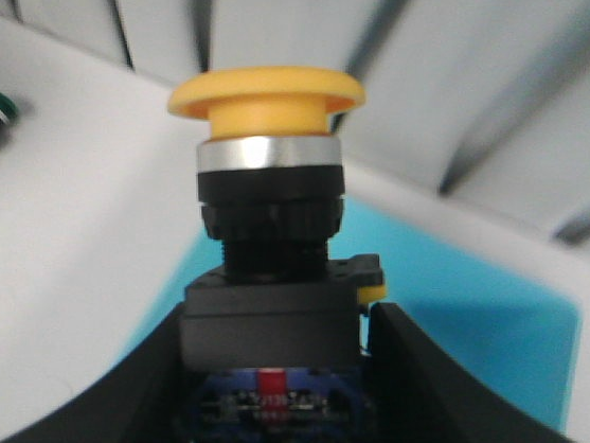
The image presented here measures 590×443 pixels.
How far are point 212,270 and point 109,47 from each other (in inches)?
17.32

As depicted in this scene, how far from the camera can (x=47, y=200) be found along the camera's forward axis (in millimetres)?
422

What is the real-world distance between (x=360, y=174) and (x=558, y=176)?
0.164 m

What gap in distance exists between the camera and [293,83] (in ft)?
0.307

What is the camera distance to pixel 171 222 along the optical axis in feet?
1.422

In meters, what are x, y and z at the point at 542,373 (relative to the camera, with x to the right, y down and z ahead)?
(0.157, 0.096, 0.338)

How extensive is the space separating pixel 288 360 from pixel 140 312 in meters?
0.331

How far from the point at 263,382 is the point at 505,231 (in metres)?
0.450

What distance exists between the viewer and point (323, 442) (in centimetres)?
7.1

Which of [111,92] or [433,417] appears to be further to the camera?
[111,92]

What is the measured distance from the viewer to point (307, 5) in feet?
1.095

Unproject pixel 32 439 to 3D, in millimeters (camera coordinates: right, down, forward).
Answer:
(-34, 28, 68)

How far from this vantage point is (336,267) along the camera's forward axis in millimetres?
108

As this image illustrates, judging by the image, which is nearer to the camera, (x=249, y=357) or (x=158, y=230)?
(x=249, y=357)

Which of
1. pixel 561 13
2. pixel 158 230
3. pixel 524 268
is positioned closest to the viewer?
pixel 561 13

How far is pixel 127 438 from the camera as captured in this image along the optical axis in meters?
0.070

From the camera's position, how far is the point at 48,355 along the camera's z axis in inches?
14.65

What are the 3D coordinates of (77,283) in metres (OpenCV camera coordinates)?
(-0.166, 0.047, 0.398)

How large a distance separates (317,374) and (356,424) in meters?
0.019

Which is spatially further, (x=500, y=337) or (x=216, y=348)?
(x=500, y=337)

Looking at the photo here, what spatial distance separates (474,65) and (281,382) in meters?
0.300

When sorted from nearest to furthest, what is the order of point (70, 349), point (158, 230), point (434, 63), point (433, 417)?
point (433, 417) → point (434, 63) → point (70, 349) → point (158, 230)

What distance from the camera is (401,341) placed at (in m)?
0.098
